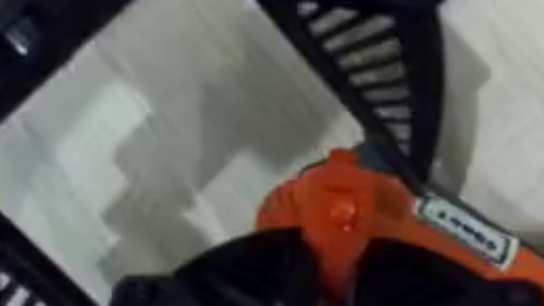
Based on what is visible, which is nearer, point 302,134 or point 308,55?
point 308,55

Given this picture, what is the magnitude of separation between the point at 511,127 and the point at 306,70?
90 mm

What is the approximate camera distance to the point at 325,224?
0.635 feet

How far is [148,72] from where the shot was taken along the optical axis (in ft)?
1.16

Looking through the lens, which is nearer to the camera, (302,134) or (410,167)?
(410,167)

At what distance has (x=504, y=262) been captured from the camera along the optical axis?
0.22 m

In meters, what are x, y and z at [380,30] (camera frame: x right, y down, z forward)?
(0.031, -0.035, 0.220)

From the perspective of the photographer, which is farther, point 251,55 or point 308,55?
point 251,55

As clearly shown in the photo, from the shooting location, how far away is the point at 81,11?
0.584ft

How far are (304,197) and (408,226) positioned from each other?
0.118ft

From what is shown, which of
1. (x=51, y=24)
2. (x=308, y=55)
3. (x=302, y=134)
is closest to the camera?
(x=51, y=24)

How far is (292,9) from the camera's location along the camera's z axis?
21.1 cm

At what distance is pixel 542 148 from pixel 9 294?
8.16 inches

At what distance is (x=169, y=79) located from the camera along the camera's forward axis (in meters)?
0.35

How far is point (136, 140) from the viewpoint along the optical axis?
1.154 feet

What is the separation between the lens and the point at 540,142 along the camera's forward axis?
0.31m

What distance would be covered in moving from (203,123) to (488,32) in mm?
128

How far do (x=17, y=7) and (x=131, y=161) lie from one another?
0.18m

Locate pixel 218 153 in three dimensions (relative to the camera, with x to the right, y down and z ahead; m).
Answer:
(-0.023, 0.000, 0.341)

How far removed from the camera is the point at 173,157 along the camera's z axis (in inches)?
13.63

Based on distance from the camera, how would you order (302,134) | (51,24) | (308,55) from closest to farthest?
(51,24), (308,55), (302,134)

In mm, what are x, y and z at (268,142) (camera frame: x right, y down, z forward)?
(-1, -4, 336)
